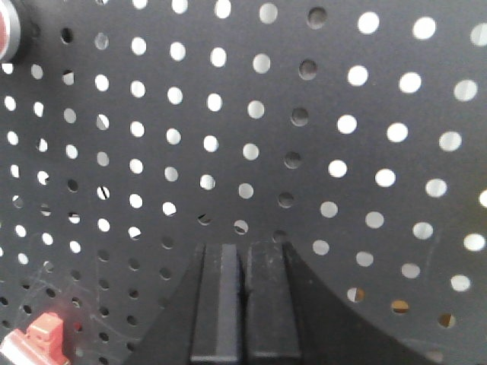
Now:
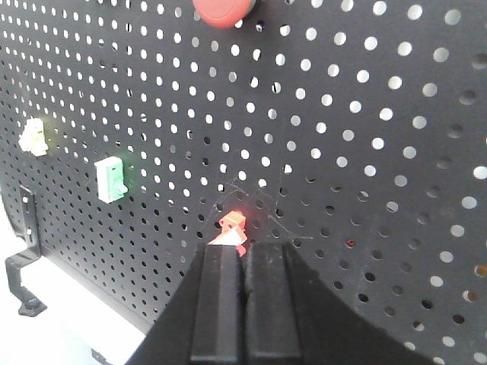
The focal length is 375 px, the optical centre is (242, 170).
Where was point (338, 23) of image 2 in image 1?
[133, 70]
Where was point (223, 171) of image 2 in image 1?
[23, 262]
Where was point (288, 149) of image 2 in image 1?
[100, 229]
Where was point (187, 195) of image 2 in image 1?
out of view
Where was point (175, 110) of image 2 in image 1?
out of view
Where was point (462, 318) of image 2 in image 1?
out of view
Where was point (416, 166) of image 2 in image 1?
[251, 242]
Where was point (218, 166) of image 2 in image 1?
[16, 256]
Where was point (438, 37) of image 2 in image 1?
[250, 88]
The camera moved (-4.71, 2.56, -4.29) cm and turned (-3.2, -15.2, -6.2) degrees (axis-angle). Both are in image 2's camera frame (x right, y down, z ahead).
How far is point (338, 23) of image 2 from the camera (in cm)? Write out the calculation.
Same point in image 1: (133, 70)
Lens distortion: small
Without the rotation = (133, 70) rotated by (3.2, 15.2, 6.2) degrees = (246, 46)
Parallax in x = 246 - 338 = -92 px
Pixels from centre = 246 - 242 = 4 px
Depth = (focal length · move right - pixels from centre · move ahead) / parallax = (375 · (-4.71) - 4 · (-4.29)) / (-92) = (-1766.25 - (-17.16)) / (-92) = -1749.09 / (-92) = 19.0 cm
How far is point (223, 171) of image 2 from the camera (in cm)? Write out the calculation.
Same point in image 1: (23, 262)
Lens distortion: small
Without the rotation = (23, 262) rotated by (3.2, 15.2, 6.2) degrees = (136, 215)
Parallax in x = 136 - 223 = -87 px
Pixels from centre = 136 - 242 = -106 px
Depth = (focal length · move right - pixels from centre · move ahead) / parallax = (375 · (-4.71) - (-106) · (-4.29)) / (-87) = (-1766.25 - 454.74) / (-87) = -2220.99 / (-87) = 25.5 cm
